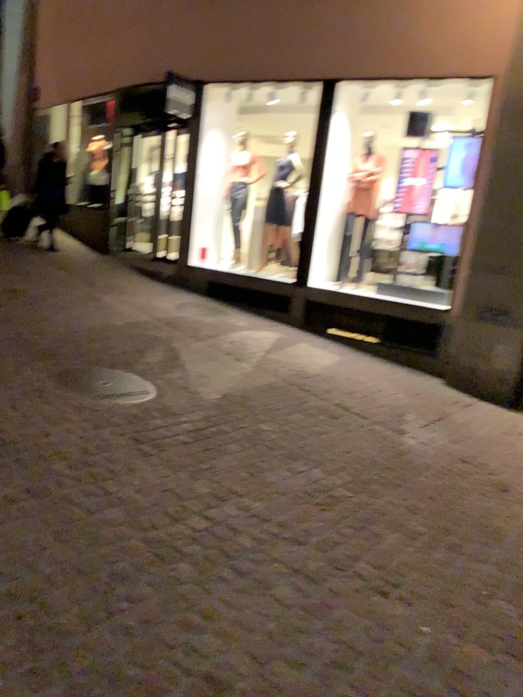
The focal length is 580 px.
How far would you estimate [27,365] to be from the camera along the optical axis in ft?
12.8

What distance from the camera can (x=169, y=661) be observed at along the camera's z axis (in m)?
1.70

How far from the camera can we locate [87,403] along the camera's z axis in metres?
3.51

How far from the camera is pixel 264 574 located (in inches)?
88.3

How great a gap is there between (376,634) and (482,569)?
0.95m

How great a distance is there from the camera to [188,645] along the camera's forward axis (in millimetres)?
1777

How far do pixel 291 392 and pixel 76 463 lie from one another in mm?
2425

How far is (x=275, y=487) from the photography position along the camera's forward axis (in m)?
3.05

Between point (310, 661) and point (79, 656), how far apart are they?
2.37ft

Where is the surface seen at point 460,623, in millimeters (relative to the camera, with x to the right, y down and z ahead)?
(785, 1111, 2262)

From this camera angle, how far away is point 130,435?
3.22 metres

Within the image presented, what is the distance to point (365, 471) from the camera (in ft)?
11.8

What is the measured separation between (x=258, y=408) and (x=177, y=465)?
4.37 ft

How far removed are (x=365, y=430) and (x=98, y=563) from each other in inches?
107

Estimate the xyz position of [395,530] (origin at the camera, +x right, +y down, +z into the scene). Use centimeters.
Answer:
(68, 96, 290)

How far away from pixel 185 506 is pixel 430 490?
169 centimetres

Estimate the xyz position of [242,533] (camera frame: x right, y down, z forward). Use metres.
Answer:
(-0.08, 0.84, 2.49)

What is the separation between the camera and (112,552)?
2.12 metres
